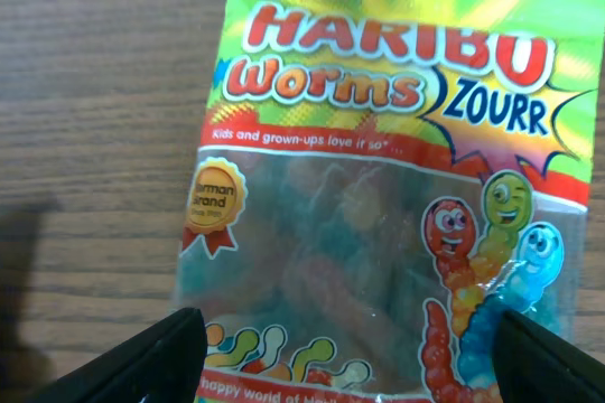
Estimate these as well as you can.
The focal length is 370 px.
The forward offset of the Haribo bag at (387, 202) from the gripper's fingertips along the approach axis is 2.9 cm.
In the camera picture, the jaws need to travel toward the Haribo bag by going up.
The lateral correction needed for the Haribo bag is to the right.
